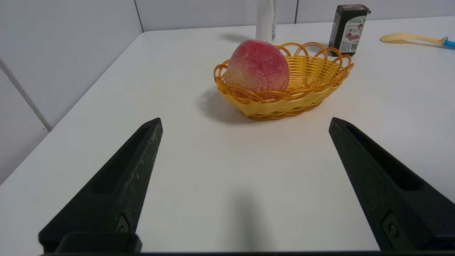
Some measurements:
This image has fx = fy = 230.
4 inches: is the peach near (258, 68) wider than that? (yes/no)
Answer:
no
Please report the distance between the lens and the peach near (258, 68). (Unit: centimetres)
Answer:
The peach near (258, 68) has a depth from the camera of 24.8 centimetres.
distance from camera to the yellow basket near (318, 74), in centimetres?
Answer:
The distance from the camera to the yellow basket near (318, 74) is 32.7 centimetres.
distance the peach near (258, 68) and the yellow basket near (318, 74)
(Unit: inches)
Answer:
The real-world distance between the peach near (258, 68) and the yellow basket near (318, 74) is approximately 5.0 inches.
